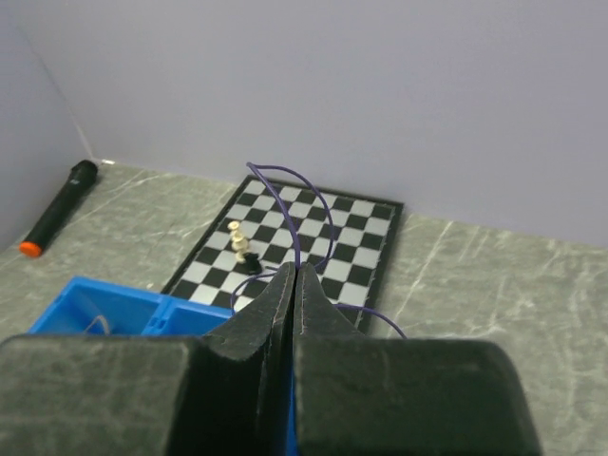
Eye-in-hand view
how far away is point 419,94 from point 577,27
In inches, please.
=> 7.4
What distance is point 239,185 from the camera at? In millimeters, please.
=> 738
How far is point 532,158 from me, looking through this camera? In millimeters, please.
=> 535
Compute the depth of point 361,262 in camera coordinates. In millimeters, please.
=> 585
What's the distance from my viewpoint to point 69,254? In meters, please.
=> 0.676
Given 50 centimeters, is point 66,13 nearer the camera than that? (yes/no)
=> No
